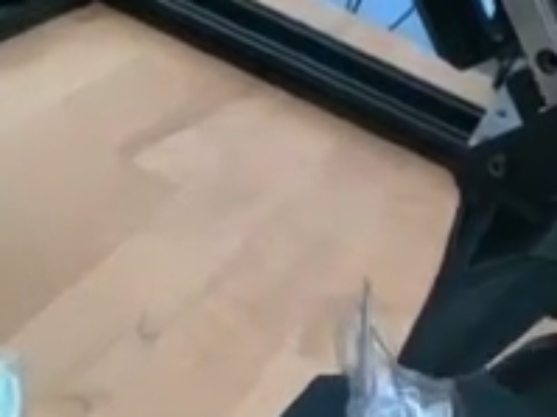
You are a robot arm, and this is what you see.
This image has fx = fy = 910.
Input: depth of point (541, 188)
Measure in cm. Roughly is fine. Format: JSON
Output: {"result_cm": 20}
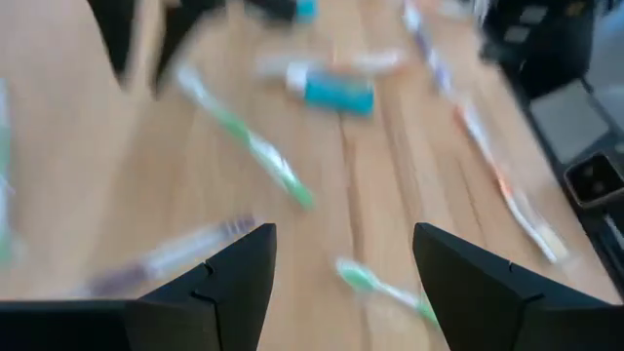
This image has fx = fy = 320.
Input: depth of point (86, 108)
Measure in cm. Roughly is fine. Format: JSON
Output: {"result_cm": 27}
